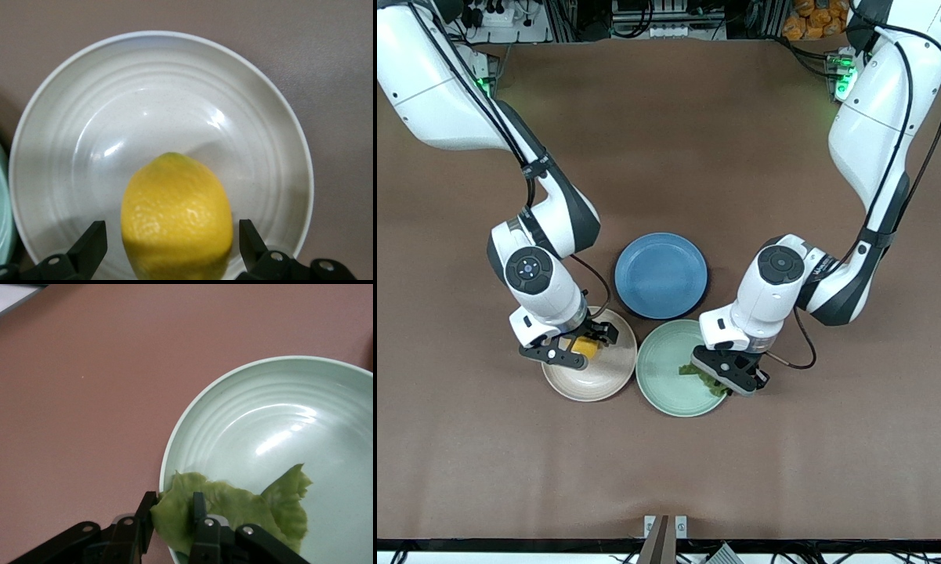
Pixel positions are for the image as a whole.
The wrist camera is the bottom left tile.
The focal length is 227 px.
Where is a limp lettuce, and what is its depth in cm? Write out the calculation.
Pixel: (233, 511)
Edges: (151, 512), (303, 508)
Span in pixels = sqrt((303 - 151)^2 + (512 - 508)^2) = 152 px
Real span ≈ 10.3 cm
Distance from the camera = focal length * real span / span in pixels = 227 * 10.3 / 152 = 15.4 cm
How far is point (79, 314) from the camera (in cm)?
24.2
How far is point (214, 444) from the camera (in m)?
0.183
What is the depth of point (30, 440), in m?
0.207
